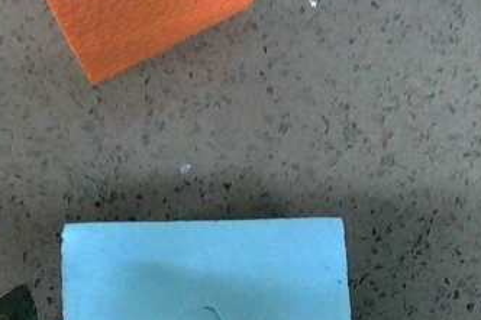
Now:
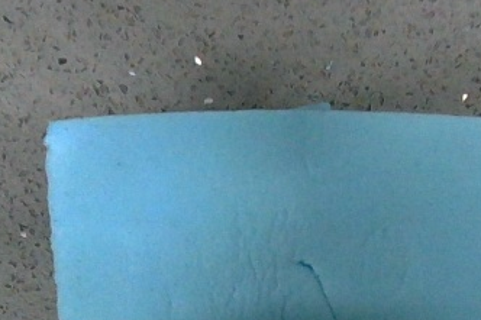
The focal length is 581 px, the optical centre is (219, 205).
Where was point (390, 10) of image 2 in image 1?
out of view
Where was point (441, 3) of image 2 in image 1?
out of view
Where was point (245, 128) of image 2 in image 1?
moved
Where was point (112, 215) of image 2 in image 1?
moved
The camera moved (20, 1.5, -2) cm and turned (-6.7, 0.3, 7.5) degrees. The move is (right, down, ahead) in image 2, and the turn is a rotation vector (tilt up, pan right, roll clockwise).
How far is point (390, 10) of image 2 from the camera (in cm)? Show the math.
Same point in image 1: out of view, so can't triangulate
Depth ≈ 21.5 cm
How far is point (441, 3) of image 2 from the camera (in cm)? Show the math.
Same point in image 1: out of view, so can't triangulate
Depth ≈ 21.6 cm
